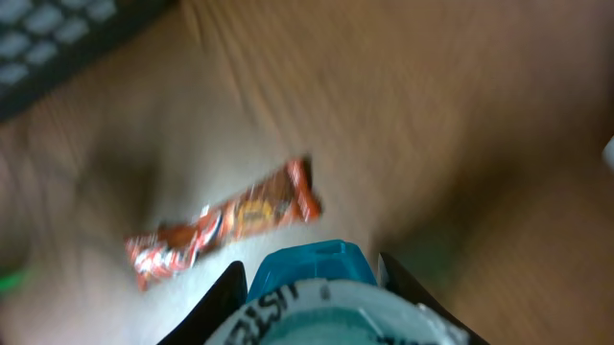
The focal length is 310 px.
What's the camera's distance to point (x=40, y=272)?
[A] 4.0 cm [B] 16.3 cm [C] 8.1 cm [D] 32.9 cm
[D] 32.9 cm
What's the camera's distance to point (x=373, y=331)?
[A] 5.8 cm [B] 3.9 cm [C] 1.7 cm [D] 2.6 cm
[A] 5.8 cm
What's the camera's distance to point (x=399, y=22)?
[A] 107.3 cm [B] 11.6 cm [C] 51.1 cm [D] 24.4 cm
[D] 24.4 cm
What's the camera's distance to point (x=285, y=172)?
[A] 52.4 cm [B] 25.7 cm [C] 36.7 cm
[B] 25.7 cm
